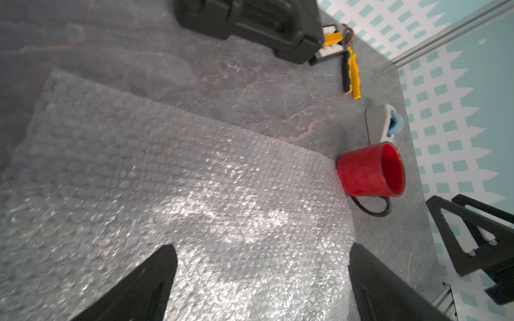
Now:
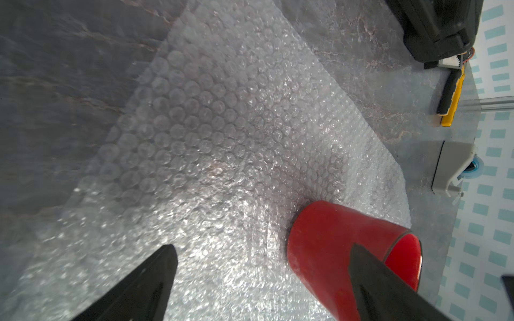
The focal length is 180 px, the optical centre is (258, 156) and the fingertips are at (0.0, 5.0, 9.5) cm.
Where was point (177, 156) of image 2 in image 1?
[54, 249]
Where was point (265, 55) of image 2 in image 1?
[124, 131]
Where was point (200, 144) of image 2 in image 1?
[77, 229]
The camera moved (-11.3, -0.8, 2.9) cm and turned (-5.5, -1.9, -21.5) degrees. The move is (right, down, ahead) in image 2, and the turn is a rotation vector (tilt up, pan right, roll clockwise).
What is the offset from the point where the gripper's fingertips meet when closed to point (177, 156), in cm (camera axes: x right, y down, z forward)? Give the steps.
Match in image 1: (54, 249)
Lens distortion: small
Corrected for the turn = (54, 249) rotated by (5.5, 1.9, 21.5) degrees = (56, 152)
Shift in x = 56 − 177 = -121 px
Pixels from centre = 56 − 258 = -202 px
Depth = (focal length × move right − pixels from centre × move ahead) ÷ shift = (180 × (-11.3) − (-202) × 2.9) ÷ (-121) = (-2034 − (-585.8)) ÷ (-121) = -1448.2 ÷ (-121) = 12.0 cm
Right of the camera = (x − centre x) × depth ÷ focal length = (177 − 258) × 12.0 ÷ 180 = -5.4 cm
Down from the camera = (y − centre y) × depth ÷ focal length = (156 − 156) × 12.0 ÷ 180 = 0.0 cm
Offset = (right, down, depth) − fingertips = (-5.4, 0.0, 12.0) − (0.0, 5.0, 9.5) = (-5.4, -5.0, 2.5) cm
Would the fingertips close on that exact spot? no
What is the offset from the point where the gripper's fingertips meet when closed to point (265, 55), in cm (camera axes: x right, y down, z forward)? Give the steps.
Match in image 1: (124, 131)
Lens distortion: small
Corrected for the turn = (124, 131) rotated by (5.5, 1.9, 21.5) degrees = (151, 67)
Shift in x = 151 − 265 = -114 px
Pixels from centre = 151 − 258 = -107 px
Depth = (focal length × move right − pixels from centre × move ahead) ÷ shift = (180 × (-11.3) − (-107) × 2.9) ÷ (-114) = (-2034 − (-310.3)) ÷ (-114) = -1723.7 ÷ (-114) = 15.1 cm
Right of the camera ≈ 0.6 cm
Down from the camera ≈ -7.9 cm
Offset = (right, down, depth) − fingertips = (0.6, -7.9, 15.1) − (0.0, 5.0, 9.5) = (0.6, -12.9, 5.6) cm
Would the fingertips close on that exact spot? no
